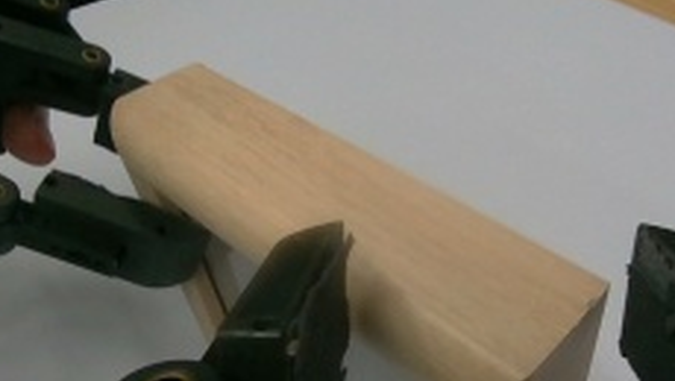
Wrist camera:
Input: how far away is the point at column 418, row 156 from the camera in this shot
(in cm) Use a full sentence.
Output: The range from the camera to the point at column 418, row 156 is 32.2cm.
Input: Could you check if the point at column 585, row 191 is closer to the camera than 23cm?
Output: no
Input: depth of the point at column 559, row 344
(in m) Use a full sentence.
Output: In this image, the depth of the point at column 559, row 344 is roughly 0.098m.
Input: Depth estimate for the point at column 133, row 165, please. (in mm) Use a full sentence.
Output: Along the camera's viewing axis, the point at column 133, row 165 is 161mm out.
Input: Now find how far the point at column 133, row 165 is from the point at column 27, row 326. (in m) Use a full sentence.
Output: The Euclidean distance from the point at column 27, row 326 to the point at column 133, row 165 measures 0.154m.
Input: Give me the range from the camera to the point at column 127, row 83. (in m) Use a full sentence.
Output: The point at column 127, row 83 lies at roughly 0.194m from the camera.
